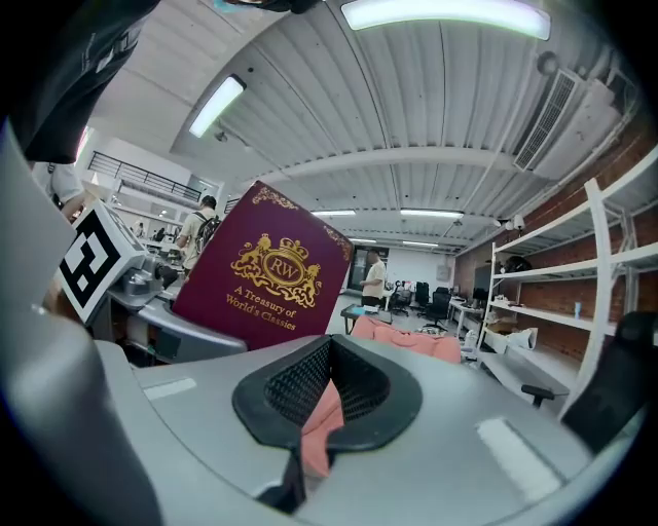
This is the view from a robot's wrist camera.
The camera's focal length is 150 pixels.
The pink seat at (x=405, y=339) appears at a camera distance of 0.8 meters.
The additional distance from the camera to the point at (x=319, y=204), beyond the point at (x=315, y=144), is 2.4 meters.
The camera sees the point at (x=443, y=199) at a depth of 2.7 meters.
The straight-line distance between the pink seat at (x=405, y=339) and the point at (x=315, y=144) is 2.6 meters.
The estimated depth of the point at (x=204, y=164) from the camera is 2.6 meters.
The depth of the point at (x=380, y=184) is 2.8 meters.
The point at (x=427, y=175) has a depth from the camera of 2.2 meters.
